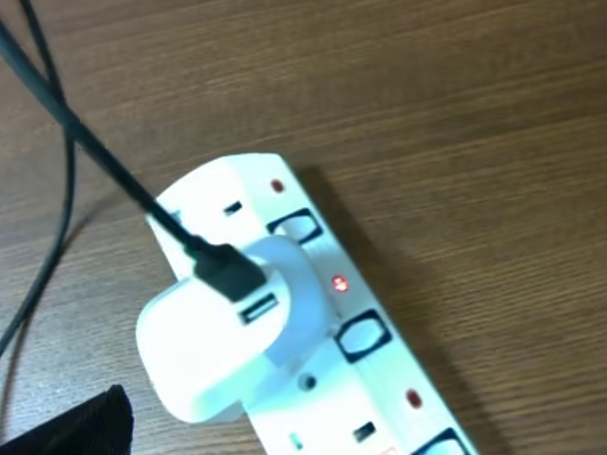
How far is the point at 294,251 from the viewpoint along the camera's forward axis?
0.607 ft

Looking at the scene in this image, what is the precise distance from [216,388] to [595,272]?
15.9 centimetres

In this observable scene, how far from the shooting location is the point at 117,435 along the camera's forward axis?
9.6cm

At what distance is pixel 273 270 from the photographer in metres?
0.180

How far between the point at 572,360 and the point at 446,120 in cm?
12.5

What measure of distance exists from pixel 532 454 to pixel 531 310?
0.057m

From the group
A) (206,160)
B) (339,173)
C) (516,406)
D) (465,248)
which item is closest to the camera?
(516,406)

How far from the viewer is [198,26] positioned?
310 mm

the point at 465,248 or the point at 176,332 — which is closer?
the point at 176,332

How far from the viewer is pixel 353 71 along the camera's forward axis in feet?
0.893

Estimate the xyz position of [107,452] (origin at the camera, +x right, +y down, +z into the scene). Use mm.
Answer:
(-33, 38, 93)

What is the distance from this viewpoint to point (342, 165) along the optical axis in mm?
254

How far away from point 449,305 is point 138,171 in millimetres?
174

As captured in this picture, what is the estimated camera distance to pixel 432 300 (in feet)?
0.723

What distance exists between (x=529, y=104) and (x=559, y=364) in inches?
4.88

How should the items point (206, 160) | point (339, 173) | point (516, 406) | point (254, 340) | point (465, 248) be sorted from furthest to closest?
point (206, 160) > point (339, 173) > point (465, 248) > point (516, 406) > point (254, 340)

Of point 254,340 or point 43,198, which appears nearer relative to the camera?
point 254,340

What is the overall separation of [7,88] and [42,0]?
64mm

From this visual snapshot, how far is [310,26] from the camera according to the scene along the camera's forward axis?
0.951 ft

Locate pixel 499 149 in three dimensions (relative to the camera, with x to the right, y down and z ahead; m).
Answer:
(0.093, -0.037, 0.236)

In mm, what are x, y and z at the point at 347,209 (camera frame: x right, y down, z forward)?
(22, -8, 246)

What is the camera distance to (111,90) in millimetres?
309

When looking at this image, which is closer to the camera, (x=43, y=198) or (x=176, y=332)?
(x=176, y=332)
